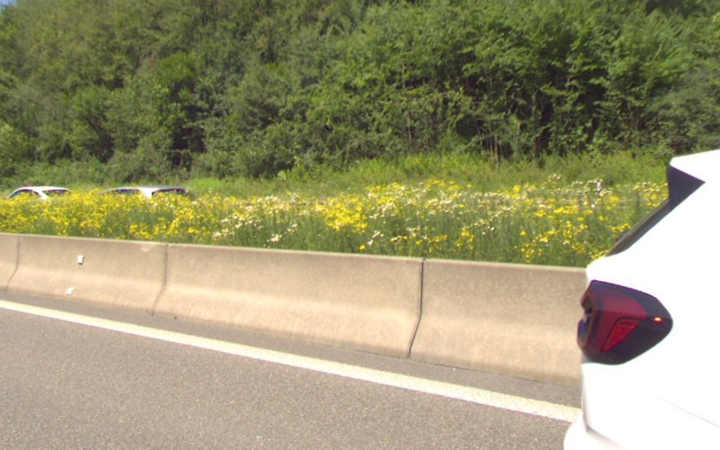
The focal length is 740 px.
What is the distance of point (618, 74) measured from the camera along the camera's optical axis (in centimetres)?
3199

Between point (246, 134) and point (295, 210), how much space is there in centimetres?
3759

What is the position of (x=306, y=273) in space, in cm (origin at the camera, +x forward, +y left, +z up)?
(722, 53, -46)

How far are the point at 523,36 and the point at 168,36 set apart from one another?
4663 centimetres

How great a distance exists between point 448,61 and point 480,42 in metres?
1.78

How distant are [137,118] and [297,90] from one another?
63.9ft

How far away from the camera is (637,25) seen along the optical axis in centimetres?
3343

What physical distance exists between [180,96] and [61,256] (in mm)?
40998

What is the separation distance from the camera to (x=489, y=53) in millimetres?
35049

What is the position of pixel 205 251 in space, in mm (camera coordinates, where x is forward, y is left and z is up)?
(8091, 1719, -286)

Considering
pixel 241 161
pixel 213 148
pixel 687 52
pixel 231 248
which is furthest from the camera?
pixel 213 148

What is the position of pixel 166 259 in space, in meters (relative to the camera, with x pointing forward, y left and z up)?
(8.51, 2.26, -0.40)

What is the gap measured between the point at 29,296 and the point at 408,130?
31147mm

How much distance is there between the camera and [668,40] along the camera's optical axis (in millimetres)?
31663

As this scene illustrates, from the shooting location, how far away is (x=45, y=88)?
71587 millimetres

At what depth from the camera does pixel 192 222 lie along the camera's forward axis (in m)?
9.22

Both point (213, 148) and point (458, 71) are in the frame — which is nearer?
point (458, 71)

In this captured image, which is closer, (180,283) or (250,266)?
(250,266)

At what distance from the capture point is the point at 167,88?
50.5 metres

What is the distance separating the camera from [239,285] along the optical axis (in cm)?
777

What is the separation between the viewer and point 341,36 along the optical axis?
49.3 meters

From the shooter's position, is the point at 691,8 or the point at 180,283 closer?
the point at 180,283

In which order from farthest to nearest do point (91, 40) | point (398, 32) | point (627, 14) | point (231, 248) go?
1. point (91, 40)
2. point (398, 32)
3. point (627, 14)
4. point (231, 248)
